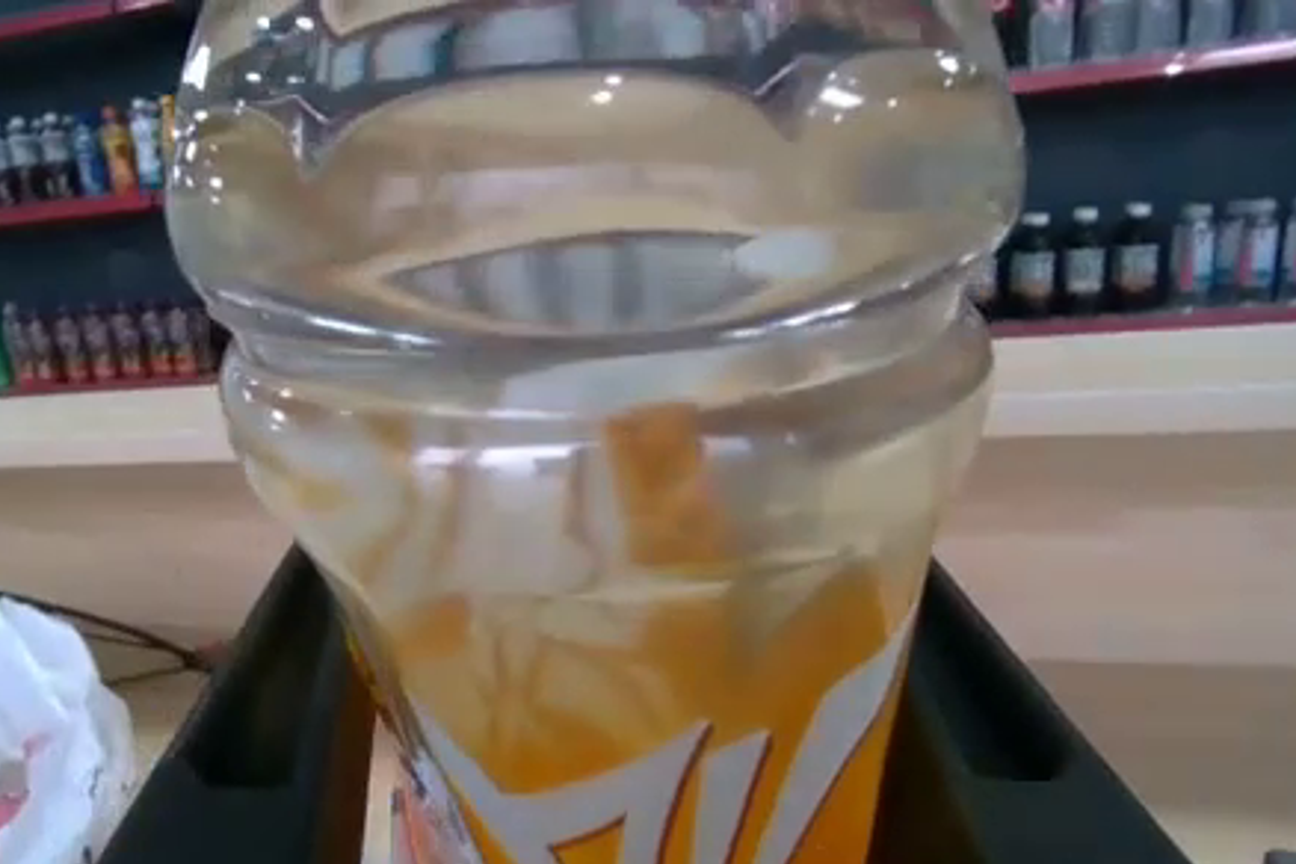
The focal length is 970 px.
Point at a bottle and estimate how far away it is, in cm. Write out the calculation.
Location: (1084, 255)
Edges: (1084, 208), (1084, 315)
Apparent span = 315 - 208 = 107 px
Physical span ≈ 18.9 cm
Distance from the camera = focal length · physical span / apparent span = 970 · 18.9 / 107 = 171.3 cm
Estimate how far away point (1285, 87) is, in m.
1.661
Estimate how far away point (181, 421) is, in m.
0.576
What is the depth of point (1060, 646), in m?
0.525
